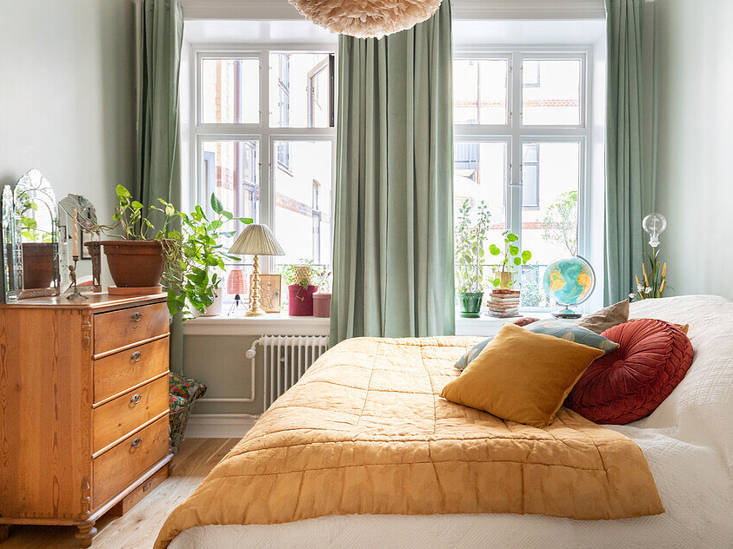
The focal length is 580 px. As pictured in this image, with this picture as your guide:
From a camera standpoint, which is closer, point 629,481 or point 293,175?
point 629,481

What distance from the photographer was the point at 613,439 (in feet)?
4.31

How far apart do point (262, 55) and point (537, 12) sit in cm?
179

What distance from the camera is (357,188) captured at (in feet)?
11.2

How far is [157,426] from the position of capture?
2.76 metres

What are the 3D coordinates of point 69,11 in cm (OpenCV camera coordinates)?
(-147, -131, 292)

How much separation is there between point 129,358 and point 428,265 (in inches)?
65.9

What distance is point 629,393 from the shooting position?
5.11 feet

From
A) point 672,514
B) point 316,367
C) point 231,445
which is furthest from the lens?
point 231,445

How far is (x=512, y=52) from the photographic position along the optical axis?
3774 mm

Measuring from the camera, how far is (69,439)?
7.09ft

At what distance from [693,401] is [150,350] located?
2194 mm

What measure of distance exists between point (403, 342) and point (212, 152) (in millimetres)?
2077

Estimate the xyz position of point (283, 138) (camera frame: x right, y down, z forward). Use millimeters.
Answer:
(-553, -907, 3859)

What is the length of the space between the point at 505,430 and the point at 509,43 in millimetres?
3083

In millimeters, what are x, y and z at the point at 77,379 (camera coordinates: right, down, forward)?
(-1054, 383, 2162)

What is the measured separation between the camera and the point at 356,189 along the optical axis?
3415 millimetres

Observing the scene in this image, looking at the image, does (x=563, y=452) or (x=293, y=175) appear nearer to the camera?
(x=563, y=452)

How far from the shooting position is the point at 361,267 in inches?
136

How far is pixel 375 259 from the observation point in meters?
3.40

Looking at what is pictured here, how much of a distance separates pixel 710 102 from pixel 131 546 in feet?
10.4

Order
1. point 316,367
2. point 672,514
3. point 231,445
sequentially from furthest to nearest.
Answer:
point 231,445 > point 316,367 > point 672,514

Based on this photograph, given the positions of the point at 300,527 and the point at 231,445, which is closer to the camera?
the point at 300,527
